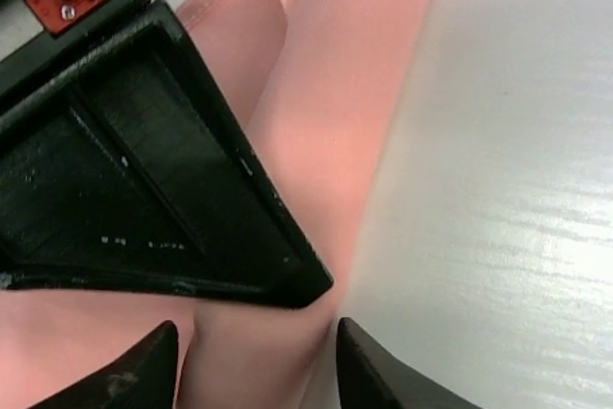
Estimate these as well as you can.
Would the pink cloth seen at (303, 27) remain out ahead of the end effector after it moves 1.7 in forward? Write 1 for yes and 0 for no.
1

